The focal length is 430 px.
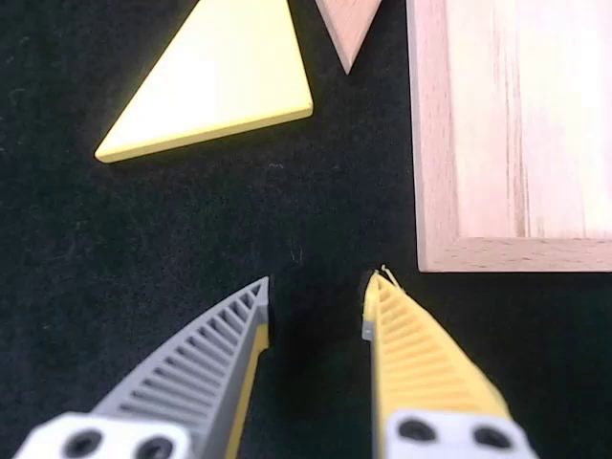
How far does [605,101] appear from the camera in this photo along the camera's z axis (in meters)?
0.145

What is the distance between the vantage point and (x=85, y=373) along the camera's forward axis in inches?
5.29

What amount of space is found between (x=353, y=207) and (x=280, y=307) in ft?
0.129

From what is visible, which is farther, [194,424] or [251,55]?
[251,55]

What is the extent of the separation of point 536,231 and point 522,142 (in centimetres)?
2.9

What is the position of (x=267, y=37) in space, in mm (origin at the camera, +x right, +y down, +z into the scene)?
(-9, -62, 144)

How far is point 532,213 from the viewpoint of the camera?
141mm

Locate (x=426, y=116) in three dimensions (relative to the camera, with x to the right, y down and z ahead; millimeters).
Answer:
(43, -35, 142)

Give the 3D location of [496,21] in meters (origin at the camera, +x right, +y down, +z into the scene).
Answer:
(0.068, -0.069, 0.148)

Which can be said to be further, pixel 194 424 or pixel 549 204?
pixel 549 204

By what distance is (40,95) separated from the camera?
0.470ft

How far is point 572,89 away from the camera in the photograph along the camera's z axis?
14.6 cm

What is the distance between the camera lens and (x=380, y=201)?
0.140 metres

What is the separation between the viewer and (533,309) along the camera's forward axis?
138 mm

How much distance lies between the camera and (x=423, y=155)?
0.141m

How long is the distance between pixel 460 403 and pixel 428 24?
4.70 inches

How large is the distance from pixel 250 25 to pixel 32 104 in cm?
7.6

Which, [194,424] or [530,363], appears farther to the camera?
[530,363]

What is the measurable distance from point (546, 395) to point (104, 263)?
144 millimetres

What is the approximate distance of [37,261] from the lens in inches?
5.43
